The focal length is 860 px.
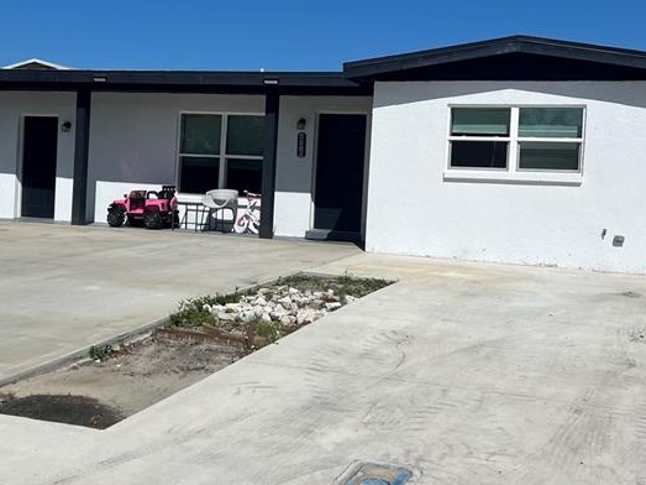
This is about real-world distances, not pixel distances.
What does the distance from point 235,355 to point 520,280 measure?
5.38 m

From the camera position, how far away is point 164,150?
56.2ft

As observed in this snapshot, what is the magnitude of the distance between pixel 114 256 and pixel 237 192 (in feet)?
16.4

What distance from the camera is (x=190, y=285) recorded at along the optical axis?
9.59 meters

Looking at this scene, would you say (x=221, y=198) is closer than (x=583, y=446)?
No

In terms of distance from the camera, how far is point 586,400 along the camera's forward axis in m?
5.72

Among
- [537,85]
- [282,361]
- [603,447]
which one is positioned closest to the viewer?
[603,447]

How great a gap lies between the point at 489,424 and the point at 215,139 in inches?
493

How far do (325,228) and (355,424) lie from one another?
11142 millimetres

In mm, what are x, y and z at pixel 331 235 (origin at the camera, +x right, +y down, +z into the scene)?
(151, -134, 15948)

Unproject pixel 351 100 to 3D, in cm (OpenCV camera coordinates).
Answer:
(51, -259, 1573)

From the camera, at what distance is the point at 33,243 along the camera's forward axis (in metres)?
13.4

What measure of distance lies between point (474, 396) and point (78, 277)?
225 inches

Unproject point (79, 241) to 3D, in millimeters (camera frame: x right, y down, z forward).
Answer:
(-3905, -13, 13726)

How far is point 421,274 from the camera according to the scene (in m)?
11.3

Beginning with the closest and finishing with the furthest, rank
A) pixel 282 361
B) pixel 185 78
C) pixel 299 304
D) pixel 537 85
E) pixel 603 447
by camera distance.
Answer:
pixel 603 447 < pixel 282 361 < pixel 299 304 < pixel 537 85 < pixel 185 78

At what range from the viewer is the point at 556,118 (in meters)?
12.8

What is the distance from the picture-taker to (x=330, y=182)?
16.1 m

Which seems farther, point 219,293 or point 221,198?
point 221,198

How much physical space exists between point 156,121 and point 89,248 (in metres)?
4.89

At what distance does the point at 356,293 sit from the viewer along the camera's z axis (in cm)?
951

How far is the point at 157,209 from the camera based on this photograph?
16361 mm

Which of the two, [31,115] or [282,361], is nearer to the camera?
[282,361]
